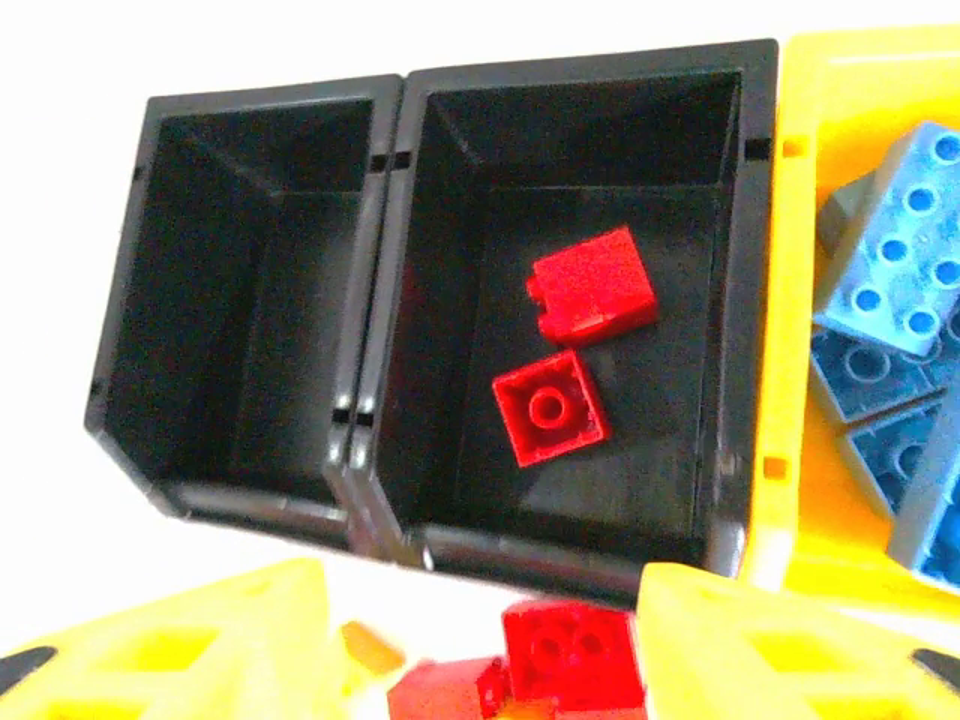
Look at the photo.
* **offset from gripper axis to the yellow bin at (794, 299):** Right: 8 cm / up: 2 cm.
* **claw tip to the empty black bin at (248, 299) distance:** 25 cm.
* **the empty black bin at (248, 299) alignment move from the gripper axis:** Left: 12 cm / down: 2 cm.
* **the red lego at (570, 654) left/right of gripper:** Right.
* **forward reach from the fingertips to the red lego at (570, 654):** 8 cm.
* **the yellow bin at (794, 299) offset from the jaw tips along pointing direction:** 8 cm.
